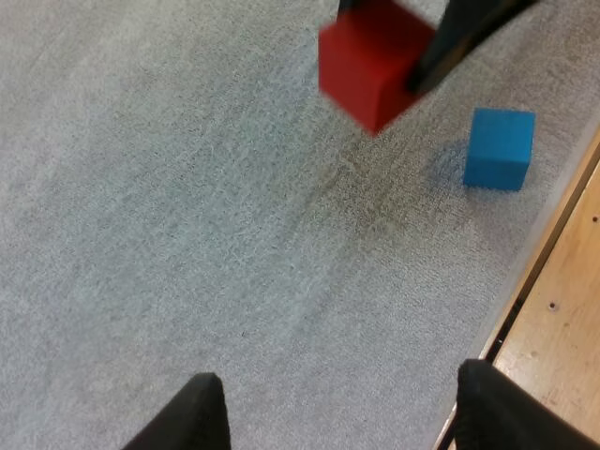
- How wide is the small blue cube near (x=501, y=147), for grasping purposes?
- 41 millimeters
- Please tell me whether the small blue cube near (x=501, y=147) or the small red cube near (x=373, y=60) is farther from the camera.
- My answer is the small blue cube.
